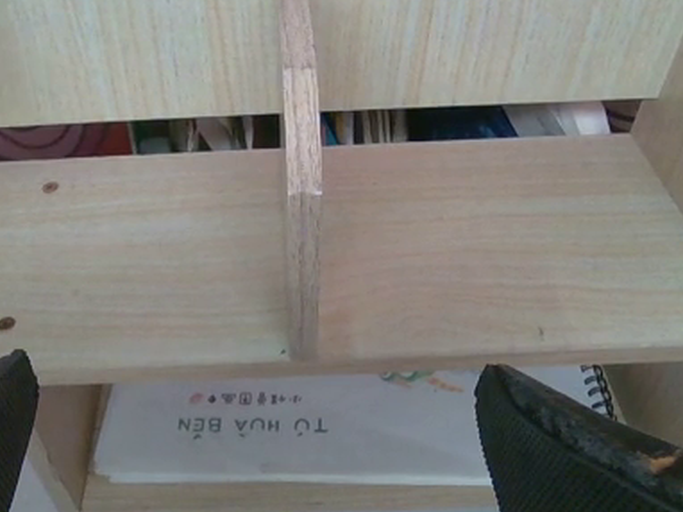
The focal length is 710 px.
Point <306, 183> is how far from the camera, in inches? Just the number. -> 9.0
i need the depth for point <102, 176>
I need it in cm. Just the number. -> 37.1
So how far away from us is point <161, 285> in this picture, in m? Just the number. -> 0.314
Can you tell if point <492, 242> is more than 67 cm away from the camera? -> no
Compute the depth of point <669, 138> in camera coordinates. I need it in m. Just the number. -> 0.368
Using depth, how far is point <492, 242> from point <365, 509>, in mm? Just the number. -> 159
